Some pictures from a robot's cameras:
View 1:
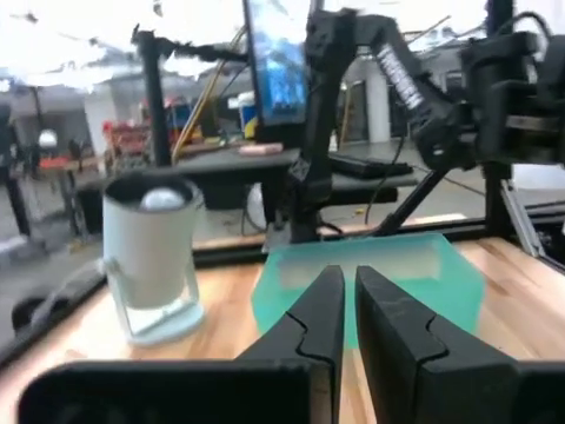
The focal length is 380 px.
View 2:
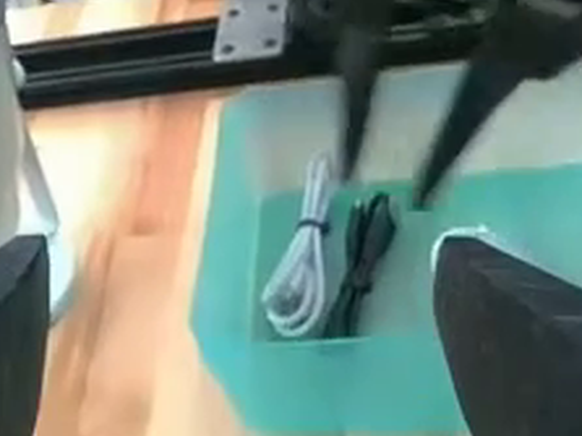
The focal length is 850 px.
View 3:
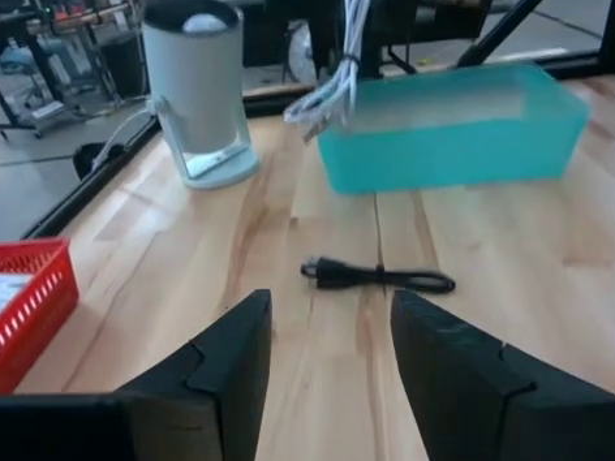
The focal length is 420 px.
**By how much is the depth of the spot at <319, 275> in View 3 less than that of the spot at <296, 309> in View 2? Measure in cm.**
16 cm

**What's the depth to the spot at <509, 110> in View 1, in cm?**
34 cm

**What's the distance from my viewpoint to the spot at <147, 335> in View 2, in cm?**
56 cm

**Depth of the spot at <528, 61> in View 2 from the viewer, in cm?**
28 cm

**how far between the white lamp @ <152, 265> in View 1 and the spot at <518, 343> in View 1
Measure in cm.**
52 cm

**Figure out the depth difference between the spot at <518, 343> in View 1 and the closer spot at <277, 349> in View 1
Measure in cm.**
42 cm

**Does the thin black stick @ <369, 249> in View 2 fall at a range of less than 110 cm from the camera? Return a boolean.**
true

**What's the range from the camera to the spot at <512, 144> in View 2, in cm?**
64 cm

